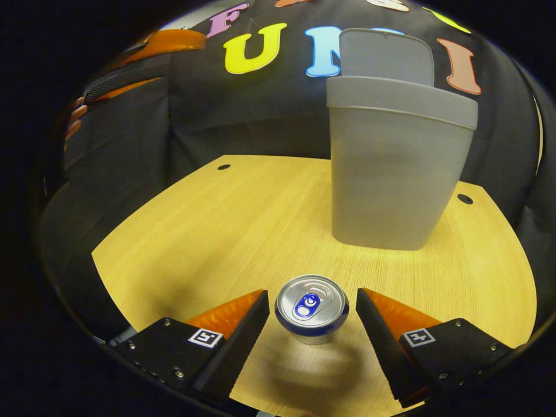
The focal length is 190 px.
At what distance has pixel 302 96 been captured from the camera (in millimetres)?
527

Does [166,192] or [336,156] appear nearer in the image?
[336,156]

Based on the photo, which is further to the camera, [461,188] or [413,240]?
[461,188]

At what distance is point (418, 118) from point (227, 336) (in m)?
0.27

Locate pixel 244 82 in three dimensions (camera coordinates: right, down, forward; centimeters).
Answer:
(-16.5, -56.6, 56.6)

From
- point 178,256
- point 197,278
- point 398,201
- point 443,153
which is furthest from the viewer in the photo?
point 178,256

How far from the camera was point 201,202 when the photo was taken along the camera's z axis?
49.3 cm

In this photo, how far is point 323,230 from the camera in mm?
337

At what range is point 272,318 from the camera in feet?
0.67

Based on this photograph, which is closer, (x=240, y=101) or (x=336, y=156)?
(x=336, y=156)

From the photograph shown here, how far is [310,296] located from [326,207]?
0.948 ft

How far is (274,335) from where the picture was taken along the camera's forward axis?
184mm

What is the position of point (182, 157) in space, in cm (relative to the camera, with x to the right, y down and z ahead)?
(-54.6, -31.4, 89.3)

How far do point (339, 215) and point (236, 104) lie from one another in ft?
2.26

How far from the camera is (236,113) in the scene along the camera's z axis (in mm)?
672

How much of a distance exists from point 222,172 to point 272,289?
0.54 m

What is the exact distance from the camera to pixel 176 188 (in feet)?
2.06

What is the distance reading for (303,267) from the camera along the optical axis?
0.27 m

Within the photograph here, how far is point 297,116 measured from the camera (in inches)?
23.05

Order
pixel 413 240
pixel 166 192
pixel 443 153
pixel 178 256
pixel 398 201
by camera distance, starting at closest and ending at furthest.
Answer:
pixel 443 153, pixel 398 201, pixel 413 240, pixel 178 256, pixel 166 192

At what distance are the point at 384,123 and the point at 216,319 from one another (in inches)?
9.78

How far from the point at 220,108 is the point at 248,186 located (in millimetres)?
492

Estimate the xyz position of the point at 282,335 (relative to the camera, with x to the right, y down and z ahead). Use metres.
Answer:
(-0.003, 0.182, 0.183)
